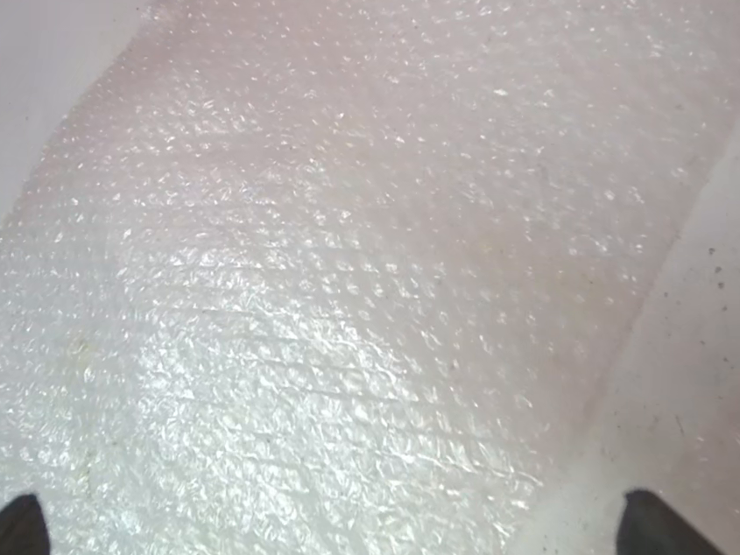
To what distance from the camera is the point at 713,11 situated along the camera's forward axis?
0.777 feet

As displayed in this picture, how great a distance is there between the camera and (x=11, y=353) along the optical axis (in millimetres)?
310

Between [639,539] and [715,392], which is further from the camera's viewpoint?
[715,392]

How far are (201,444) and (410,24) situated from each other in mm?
206

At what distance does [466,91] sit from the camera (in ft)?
0.86

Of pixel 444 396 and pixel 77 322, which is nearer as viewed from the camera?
pixel 444 396

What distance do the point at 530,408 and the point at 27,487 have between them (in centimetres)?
23.4

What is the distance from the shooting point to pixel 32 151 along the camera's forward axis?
34.2 centimetres

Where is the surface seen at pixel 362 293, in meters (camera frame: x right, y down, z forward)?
(-0.004, 0.005, 0.257)

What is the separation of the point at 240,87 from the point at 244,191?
5.8 cm

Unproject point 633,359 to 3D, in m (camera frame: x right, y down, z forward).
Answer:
(0.093, 0.025, 0.220)

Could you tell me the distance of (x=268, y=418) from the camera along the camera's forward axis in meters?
0.26

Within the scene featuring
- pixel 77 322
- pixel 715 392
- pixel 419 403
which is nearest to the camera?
pixel 715 392

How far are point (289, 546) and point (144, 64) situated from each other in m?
0.25

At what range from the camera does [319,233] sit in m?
0.27

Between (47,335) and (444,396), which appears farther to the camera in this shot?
(47,335)

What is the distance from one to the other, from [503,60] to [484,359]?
0.407 feet

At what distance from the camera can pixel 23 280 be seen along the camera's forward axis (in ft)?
1.05

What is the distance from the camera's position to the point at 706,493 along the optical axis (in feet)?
0.68

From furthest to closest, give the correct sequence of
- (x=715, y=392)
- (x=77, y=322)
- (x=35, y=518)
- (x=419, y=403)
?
(x=77, y=322), (x=419, y=403), (x=715, y=392), (x=35, y=518)

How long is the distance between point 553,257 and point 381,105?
103mm

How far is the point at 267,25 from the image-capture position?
308 millimetres

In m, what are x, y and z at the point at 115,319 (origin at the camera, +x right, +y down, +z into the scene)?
(-0.128, 0.018, 0.294)
